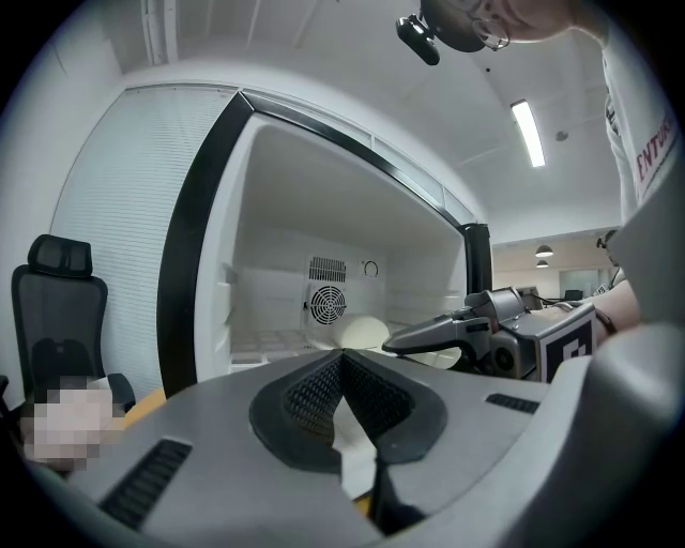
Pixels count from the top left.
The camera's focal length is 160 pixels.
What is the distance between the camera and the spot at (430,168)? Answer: about 1524 millimetres
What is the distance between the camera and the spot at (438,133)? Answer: about 1604 millimetres
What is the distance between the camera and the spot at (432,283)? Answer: about 304 millimetres
